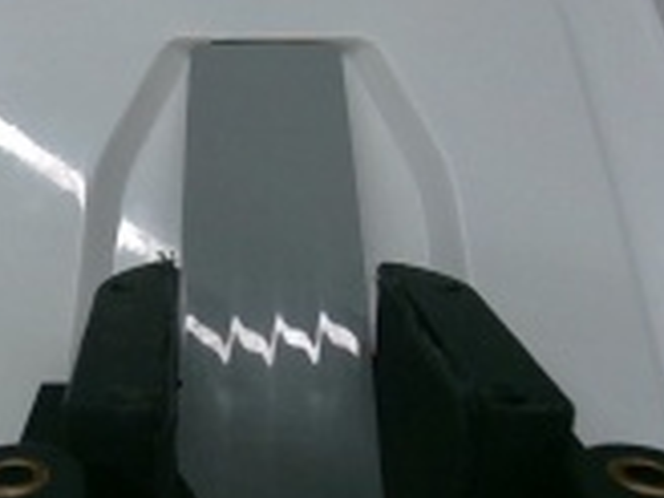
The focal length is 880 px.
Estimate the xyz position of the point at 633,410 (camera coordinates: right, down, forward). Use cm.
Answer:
(4.5, 2.5, 14.1)

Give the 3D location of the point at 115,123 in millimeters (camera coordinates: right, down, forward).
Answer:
(-45, -26, 178)

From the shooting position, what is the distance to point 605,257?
16.6 cm

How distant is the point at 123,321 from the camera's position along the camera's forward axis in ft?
0.290

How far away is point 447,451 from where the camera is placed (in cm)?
8.1

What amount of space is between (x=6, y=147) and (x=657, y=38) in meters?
0.137

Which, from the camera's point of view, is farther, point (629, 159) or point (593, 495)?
point (629, 159)

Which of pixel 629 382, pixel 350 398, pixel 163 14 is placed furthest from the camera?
pixel 163 14

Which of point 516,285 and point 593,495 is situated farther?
point 516,285

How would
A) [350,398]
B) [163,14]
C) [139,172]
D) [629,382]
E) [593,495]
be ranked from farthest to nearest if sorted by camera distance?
[163,14]
[139,172]
[629,382]
[350,398]
[593,495]

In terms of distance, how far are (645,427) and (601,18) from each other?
0.097 metres

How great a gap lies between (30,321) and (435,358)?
90 mm

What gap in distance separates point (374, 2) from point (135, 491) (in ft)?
0.482

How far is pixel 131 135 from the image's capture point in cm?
17.7

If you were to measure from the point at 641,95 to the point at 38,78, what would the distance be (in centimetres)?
12.4

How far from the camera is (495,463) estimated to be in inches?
3.02

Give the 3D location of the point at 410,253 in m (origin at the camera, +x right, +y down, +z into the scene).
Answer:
(0.014, 0.001, 0.162)

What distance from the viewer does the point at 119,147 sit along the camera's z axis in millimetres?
176

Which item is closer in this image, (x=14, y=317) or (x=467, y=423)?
(x=467, y=423)

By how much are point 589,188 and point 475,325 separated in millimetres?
92

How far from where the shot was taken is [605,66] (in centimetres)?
19.2

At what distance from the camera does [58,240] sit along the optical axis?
16.2 centimetres

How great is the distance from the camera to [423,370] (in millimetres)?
87
